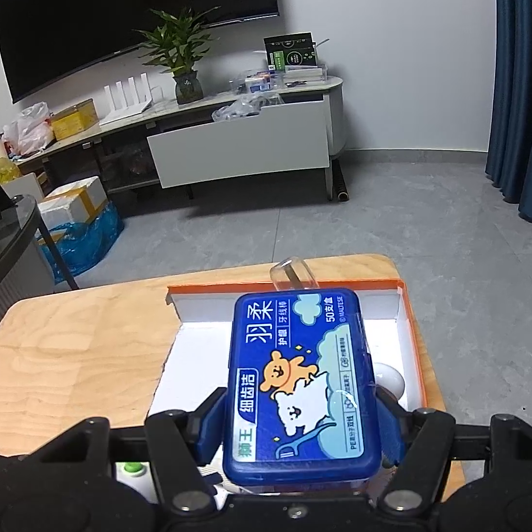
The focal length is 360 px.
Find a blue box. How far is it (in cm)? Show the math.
Location: (301, 416)
Edge pixels: (228, 391), (373, 383)
Apparent size = √((373 - 228)² + (391 - 383)²) = 145 px
Real size ≈ 5.2 cm
Depth = focal length · real size / apparent size = 360 · 5.2 / 145 = 12.9 cm
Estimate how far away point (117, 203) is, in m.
1.485
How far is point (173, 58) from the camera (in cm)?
106.8
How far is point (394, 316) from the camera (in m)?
0.339
